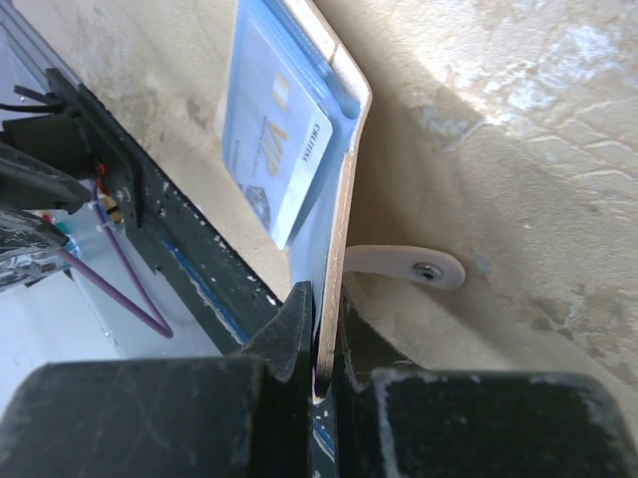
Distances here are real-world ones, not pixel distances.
Q1. For the log: distance between the point at [510, 347] and the point at [212, 414]?
A1. The distance of the point at [510, 347] from the point at [212, 414] is about 4.9 inches.

Q2. Can you tell me which is farther away, the point at [515, 35] or the point at [176, 241]?
A2. Given the point at [515, 35] and the point at [176, 241], the farther one from the lens is the point at [176, 241].

Q3. Along the viewing direction, how far away is the point at [146, 213]?
A3. Seen from the camera, the point at [146, 213] lies at a depth of 13.6 inches.

Q4. Compare the point at [212, 414] with the point at [621, 34]: which one is closer to the camera?
A4. Comparing the point at [212, 414] and the point at [621, 34], the smaller distance from the camera belongs to the point at [212, 414].

Q5. Depth of the point at [139, 35] from the viewer?
A5. From the lens, the point at [139, 35] is about 9.7 inches away.

